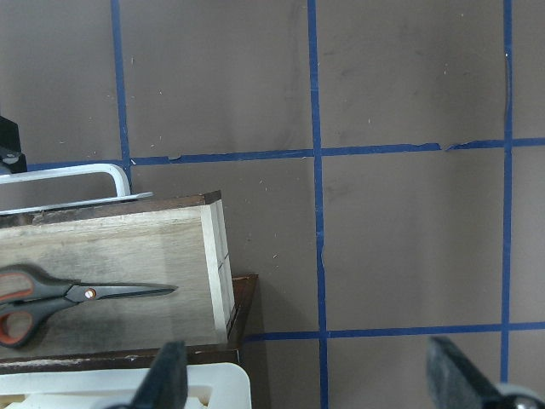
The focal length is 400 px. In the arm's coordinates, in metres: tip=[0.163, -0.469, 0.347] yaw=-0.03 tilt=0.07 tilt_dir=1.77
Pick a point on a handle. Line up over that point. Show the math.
Handle: pixel (21, 319)
Going straight down, the gripper lands at: (290, 241)
Error right in the picture ~ -0.260 m
Error up in the picture ~ -0.053 m
Picture right, in the arm's axes = (cos(yaw), sin(yaw)) = (cos(-0.03), sin(-0.03)) = (1.000, -0.030)
Picture up, in the arm's axes = (-sin(yaw), cos(yaw)) = (0.030, 1.000)
Move = error right * picture right + error up * picture up = -0.260 * (1.000, -0.030) + (-0.053) * (0.030, 1.000) = (-0.262, -0.045) m
New position = tip + move = (0.163, -0.469) + (-0.262, -0.045) = (-0.099, -0.514) m
Length of the move = sqrt((-0.262)**2 + (-0.045)**2) = 0.266 m
Lined up to begin with (within 0.02 m)? 0.266 >= 0.02, so no
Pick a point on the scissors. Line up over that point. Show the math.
Scissors: pixel (32, 296)
Going straight down, the gripper lands at: (290, 241)
Error right in the picture ~ -0.245 m
Error up in the picture ~ -0.030 m
Picture right, in the arm's axes = (cos(yaw), sin(yaw)) = (cos(-0.03), sin(-0.03)) = (1.000, -0.030)
Picture up, in the arm's axes = (-sin(yaw), cos(yaw)) = (0.030, 1.000)
Move = error right * picture right + error up * picture up = -0.245 * (1.000, -0.030) + (-0.030) * (0.030, 1.000) = (-0.246, -0.023) m
New position = tip + move = (0.163, -0.469) + (-0.246, -0.023) = (-0.083, -0.492) m
Length of the move = sqrt((-0.246)**2 + (-0.023)**2) = 0.247 m
Lined up to begin with (within 0.02 m)? 0.247 >= 0.02, so no
